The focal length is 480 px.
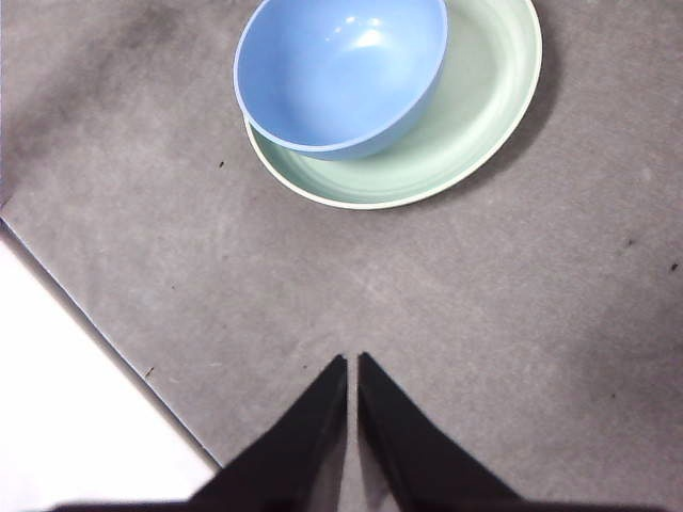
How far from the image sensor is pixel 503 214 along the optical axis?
0.297 metres

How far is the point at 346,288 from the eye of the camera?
31.3cm

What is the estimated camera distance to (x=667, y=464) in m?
0.239

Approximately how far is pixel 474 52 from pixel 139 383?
1.068 feet

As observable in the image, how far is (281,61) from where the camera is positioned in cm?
34.0

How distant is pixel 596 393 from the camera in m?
0.256

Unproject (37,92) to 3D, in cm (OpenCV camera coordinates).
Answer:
(-29.3, -15.3, 45.2)

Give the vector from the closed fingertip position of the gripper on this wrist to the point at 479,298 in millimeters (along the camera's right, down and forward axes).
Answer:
(76, -4, 163)

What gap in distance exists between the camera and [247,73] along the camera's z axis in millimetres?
318

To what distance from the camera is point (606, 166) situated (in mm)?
287

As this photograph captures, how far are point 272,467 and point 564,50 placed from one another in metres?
0.329

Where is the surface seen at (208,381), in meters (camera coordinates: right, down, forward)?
(-0.094, 0.085, 0.322)

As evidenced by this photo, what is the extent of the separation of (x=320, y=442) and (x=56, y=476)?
0.349m

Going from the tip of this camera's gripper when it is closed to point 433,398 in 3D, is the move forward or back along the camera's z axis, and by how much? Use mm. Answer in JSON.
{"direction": "forward", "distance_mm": 156}

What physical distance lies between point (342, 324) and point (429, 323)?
0.182ft

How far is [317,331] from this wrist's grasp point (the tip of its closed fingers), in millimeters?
189

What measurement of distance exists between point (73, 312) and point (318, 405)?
348 mm

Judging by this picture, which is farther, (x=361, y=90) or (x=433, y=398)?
(x=361, y=90)

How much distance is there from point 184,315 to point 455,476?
0.990 feet

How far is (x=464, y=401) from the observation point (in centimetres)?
27.4

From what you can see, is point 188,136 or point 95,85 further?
point 95,85

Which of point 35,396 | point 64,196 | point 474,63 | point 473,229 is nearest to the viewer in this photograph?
point 473,229

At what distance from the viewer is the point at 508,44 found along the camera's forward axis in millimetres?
317

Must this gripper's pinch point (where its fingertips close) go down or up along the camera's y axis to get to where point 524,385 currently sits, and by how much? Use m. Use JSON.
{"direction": "down", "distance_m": 0.043}

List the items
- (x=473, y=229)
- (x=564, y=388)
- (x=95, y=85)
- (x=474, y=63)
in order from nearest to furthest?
(x=564, y=388)
(x=473, y=229)
(x=474, y=63)
(x=95, y=85)

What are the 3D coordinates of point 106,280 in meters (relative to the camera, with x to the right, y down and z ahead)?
(-0.186, 0.020, 0.369)
